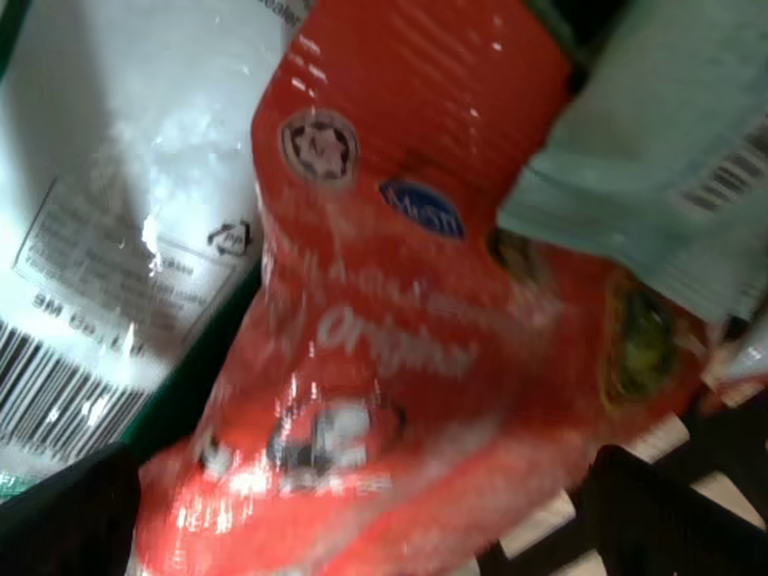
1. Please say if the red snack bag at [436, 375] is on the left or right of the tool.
right
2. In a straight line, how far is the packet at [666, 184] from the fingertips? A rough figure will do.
7cm
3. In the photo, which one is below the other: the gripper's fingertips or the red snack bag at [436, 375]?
the gripper's fingertips
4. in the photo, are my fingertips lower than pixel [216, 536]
no
